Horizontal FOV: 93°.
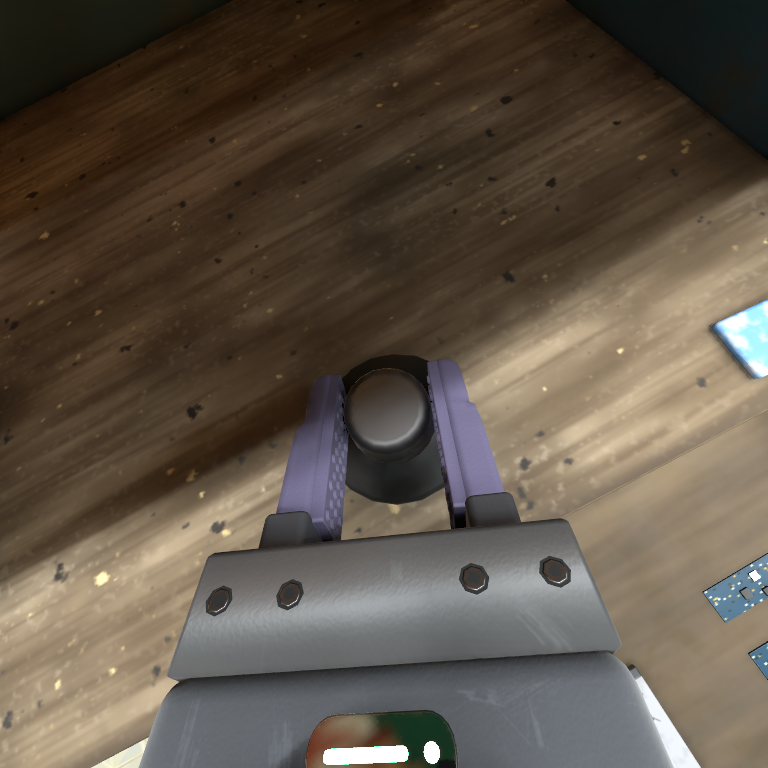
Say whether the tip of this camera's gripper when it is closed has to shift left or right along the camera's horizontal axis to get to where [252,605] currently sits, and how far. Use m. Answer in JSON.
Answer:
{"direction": "left", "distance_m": 0.024}

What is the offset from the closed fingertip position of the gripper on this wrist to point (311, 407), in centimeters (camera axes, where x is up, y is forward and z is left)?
(-0.7, -1.6, 2.4)

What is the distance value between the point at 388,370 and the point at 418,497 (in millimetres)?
49

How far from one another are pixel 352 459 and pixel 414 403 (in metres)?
0.036

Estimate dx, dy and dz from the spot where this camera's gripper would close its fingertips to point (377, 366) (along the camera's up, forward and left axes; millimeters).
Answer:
(7, 15, 4)

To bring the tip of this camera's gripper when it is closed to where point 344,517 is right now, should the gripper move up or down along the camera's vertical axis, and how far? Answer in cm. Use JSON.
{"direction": "down", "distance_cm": 6.2}

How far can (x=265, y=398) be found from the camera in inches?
7.54

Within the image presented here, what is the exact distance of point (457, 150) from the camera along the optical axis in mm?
222

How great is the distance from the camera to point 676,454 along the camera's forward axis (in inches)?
6.26

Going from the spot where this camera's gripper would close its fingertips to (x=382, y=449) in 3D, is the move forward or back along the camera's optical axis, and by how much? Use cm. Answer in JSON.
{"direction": "back", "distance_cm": 1.8}

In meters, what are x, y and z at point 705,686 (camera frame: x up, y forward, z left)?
(-0.172, 0.206, -0.183)

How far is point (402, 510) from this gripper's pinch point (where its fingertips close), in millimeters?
69

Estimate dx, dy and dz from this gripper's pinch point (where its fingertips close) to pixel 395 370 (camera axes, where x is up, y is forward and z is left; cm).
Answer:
(0.5, -1.1, -0.3)

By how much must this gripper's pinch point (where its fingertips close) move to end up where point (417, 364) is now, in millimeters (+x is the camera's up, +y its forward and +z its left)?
(8, 14, -12)

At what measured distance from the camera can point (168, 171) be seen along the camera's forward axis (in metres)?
0.249

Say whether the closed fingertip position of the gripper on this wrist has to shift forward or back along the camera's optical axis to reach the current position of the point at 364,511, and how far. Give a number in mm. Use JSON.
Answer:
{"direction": "forward", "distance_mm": 38}

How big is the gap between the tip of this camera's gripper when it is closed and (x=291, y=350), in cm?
8.7

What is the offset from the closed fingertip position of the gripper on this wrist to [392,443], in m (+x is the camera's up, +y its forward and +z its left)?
(-0.018, -0.019, -0.002)

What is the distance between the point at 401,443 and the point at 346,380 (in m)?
0.045

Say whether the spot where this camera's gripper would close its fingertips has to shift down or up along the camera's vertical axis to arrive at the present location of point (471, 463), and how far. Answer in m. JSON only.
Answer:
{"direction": "down", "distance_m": 0.019}
